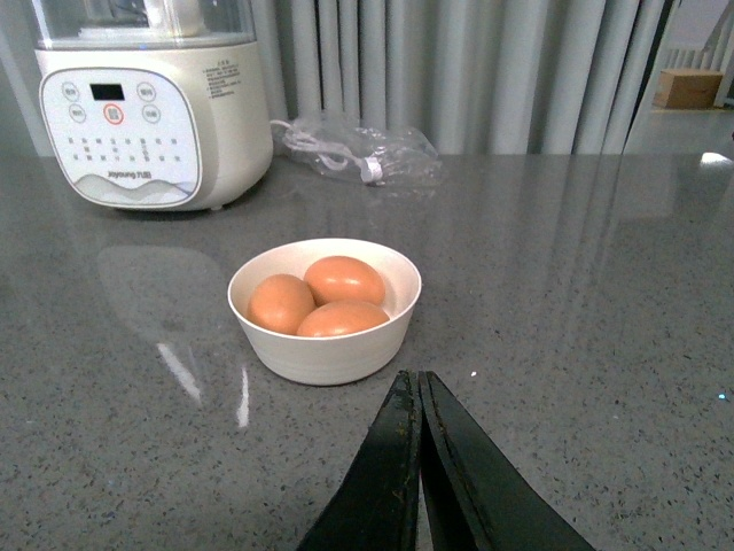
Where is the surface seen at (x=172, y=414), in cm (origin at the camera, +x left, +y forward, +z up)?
(10.9, 25.2, -7.4)

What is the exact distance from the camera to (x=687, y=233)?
1.473ft

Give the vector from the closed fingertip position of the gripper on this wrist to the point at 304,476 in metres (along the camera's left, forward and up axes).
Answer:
(0.038, 0.118, -0.071)

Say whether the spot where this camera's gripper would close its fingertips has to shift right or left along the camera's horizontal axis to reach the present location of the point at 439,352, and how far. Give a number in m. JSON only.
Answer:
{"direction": "right", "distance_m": 0.038}

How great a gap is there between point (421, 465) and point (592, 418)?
19.8cm

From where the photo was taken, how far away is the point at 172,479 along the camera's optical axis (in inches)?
8.57

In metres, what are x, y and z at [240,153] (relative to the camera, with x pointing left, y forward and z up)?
(0.135, 0.480, 0.135)

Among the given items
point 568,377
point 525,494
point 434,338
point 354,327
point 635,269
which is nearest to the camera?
point 525,494

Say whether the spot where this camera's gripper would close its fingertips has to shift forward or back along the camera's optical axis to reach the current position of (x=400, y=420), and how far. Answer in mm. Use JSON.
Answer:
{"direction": "back", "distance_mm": 20}

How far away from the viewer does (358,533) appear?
0.06m

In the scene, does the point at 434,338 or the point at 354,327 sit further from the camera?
the point at 434,338

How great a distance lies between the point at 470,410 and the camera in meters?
0.25

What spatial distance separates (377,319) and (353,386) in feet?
0.14

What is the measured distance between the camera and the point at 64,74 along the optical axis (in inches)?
15.93

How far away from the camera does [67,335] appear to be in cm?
31.5

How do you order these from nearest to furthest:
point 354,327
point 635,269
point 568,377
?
1. point 354,327
2. point 568,377
3. point 635,269

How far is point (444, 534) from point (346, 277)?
23.2cm

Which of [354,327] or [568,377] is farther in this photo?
[568,377]

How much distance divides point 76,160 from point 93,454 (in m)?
0.33

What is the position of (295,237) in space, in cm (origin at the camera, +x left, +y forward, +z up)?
(7.2, 45.1, 4.4)

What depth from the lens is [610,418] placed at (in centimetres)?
24.7

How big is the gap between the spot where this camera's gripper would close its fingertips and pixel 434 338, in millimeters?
213

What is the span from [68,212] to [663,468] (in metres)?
0.59

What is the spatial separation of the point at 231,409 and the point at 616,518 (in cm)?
19.7

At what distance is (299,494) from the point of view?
0.690 feet

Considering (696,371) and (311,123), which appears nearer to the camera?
(696,371)

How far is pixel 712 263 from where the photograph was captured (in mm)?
395
